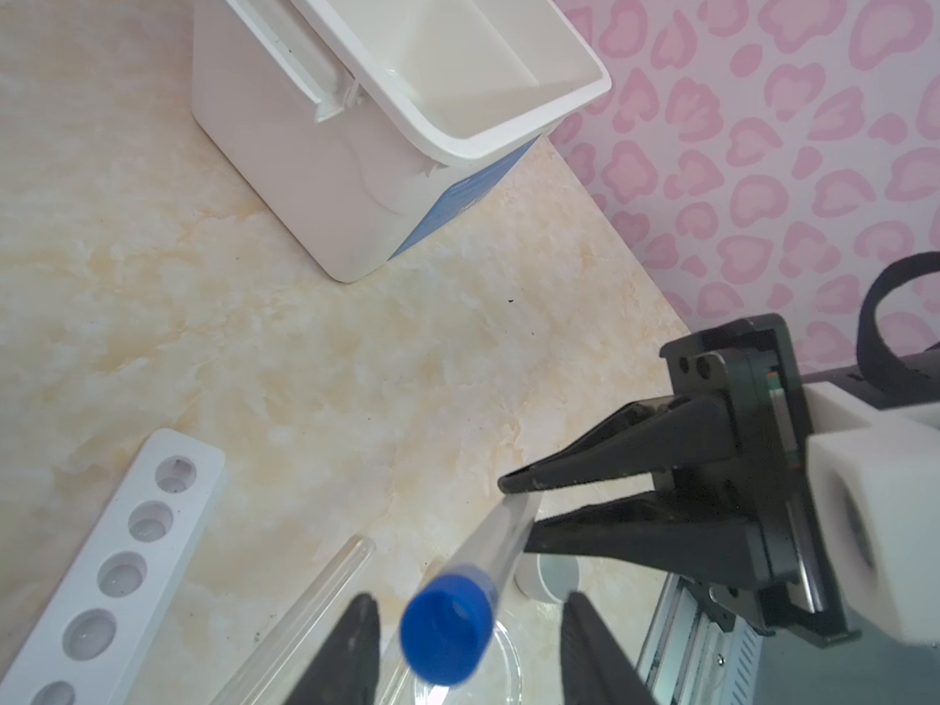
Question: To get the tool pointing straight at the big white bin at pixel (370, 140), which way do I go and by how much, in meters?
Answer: left by 0.053, up by 0.068

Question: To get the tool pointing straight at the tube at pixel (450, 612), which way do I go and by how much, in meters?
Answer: left by 0.002, up by 0.009

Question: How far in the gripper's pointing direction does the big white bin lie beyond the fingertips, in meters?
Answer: 0.242

